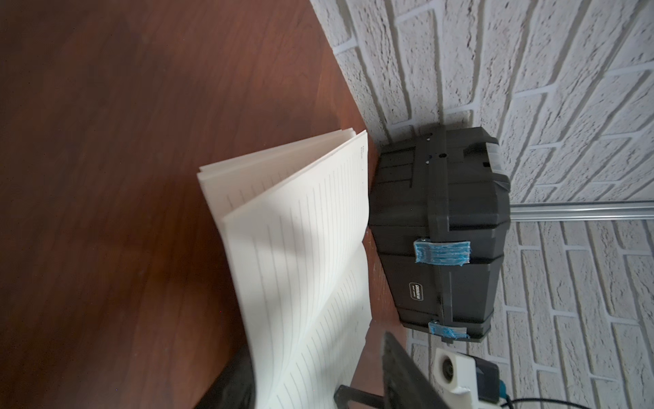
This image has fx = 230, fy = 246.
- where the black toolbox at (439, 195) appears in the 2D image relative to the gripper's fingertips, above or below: Above
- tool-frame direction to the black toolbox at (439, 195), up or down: Down
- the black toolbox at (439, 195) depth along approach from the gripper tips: 20.7 cm
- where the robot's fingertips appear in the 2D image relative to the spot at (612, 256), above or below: Below
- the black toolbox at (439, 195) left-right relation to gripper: Right
